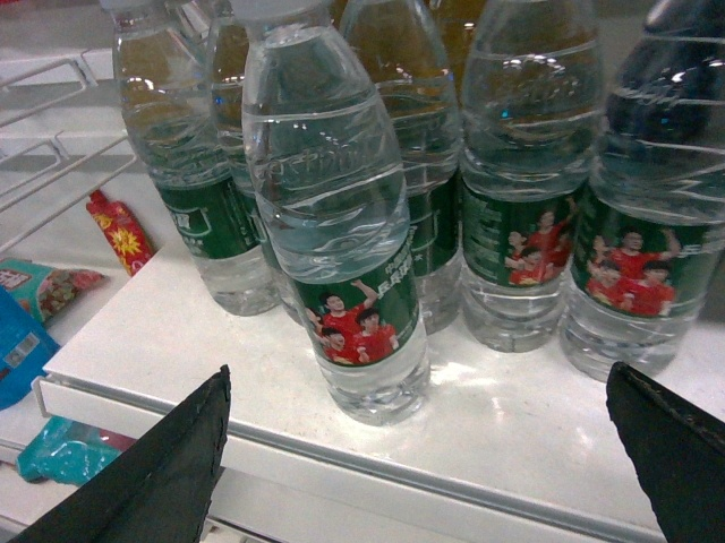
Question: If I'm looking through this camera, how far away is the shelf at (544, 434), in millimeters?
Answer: Roughly 245 mm

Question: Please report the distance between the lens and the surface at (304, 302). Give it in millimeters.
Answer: Roughly 195 mm

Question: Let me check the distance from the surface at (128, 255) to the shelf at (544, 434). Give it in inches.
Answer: Roughly 28.8 in

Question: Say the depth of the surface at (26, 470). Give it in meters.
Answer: Roughly 0.546 m

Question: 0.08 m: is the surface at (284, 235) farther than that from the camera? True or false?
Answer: True

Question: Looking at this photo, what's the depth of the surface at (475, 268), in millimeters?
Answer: Roughly 252 mm

